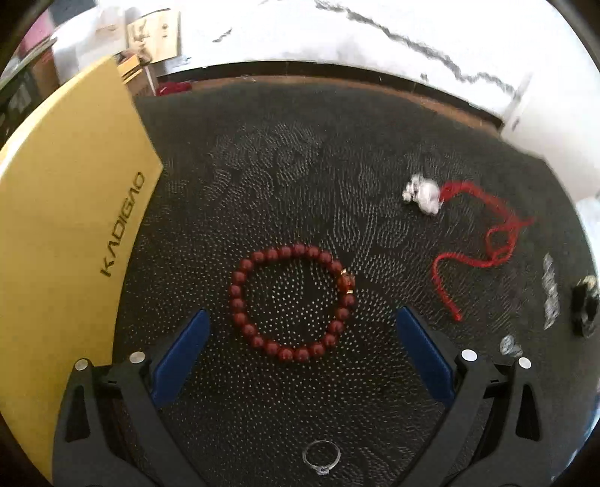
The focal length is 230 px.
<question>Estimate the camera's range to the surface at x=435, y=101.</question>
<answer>111.0 centimetres</answer>
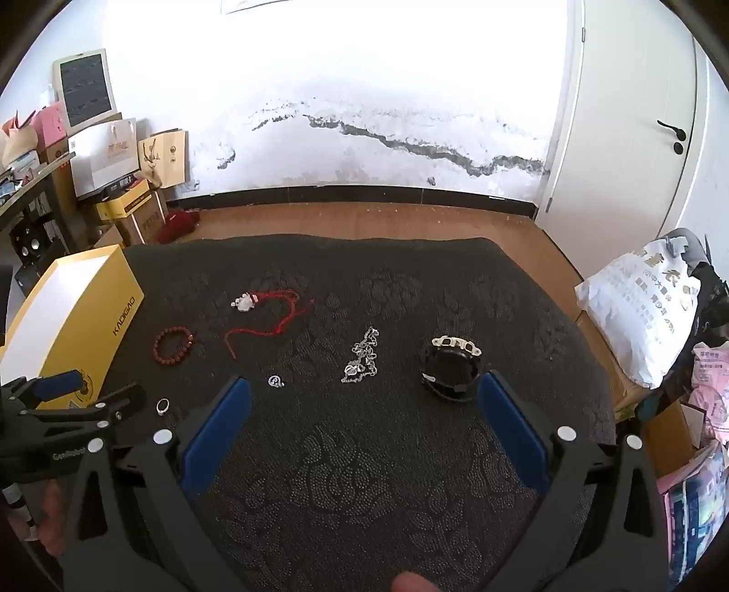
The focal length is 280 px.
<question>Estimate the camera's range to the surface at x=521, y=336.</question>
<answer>33.7 centimetres</answer>
